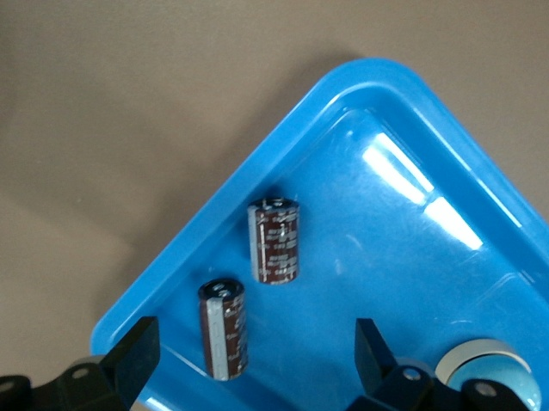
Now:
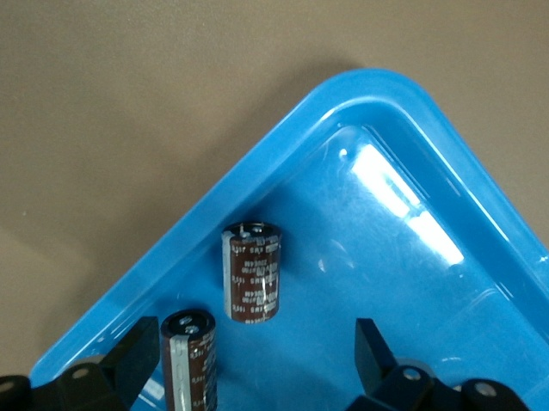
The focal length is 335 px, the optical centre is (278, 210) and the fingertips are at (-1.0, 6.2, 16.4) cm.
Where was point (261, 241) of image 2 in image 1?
[282, 211]
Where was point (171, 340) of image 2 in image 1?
[208, 302]
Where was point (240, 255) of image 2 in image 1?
[264, 225]
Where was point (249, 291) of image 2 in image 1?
[274, 255]
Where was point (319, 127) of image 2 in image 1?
[326, 112]
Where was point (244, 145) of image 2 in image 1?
[264, 130]
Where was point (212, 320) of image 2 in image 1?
[241, 286]
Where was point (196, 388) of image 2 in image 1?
[230, 343]
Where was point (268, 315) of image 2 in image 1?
[290, 278]
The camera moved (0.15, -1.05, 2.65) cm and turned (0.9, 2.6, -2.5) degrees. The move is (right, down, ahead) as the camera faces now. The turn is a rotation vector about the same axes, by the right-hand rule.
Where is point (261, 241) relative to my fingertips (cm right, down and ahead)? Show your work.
Same point in image 1: (282, 211)
Lens distortion: small
With the camera's turn undone = (282, 211) rotated by (-0.9, -2.6, 2.5) degrees = (267, 216)
Disparity in y = 216 - 241 = -25 px
Pixels from centre = 216 - 210 = 6 px
Depth = (focal length * move down - pixels from centre * move ahead) / disparity = (335 * (-1.05) - 6 * 2.65) / (-25) = (-351.75 - 15.9) / (-25) = -367.65 / (-25) = 14.7 cm
Right of the camera = (x - centre x) * depth / focal length = (261 - 278) * 14.7 / 335 = -0.7 cm
Down from the camera = (y - centre y) * depth / focal length = (241 - 210) * 14.7 / 335 = 1.4 cm
From the fingertips = (right, down, depth) - fingertips = (-0.7, 1.4, 14.7) - (-1.0, 6.2, 16.4) = (0.3, -4.8, -1.7) cm
Would closing now pinch that exact spot? no
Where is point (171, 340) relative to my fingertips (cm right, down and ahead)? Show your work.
Same point in image 1: (208, 302)
Lens distortion: small
With the camera's turn undone = (208, 302) rotated by (-0.9, -2.6, 2.5) degrees = (187, 305)
Disparity in y = 305 - 340 = -35 px
Pixels from centre = 305 - 210 = 95 px
Depth = (focal length * move down - pixels from centre * move ahead) / disparity = (335 * (-1.05) - 95 * 2.65) / (-35) = (-351.75 - 251.75) / (-35) = -603.5 / (-35) = 17.2 cm
Right of the camera = (x - centre x) * depth / focal length = (171 - 278) * 17.2 / 335 = -5.5 cm
Down from the camera = (y - centre y) * depth / focal length = (340 - 210) * 17.2 / 335 = 6.7 cm
From the fingertips = (right, down, depth) - fingertips = (-5.5, 6.7, 17.2) - (-1.0, 6.2, 16.4) = (-4.5, 0.5, 0.8) cm
Would closing now pinch that exact spot? maybe
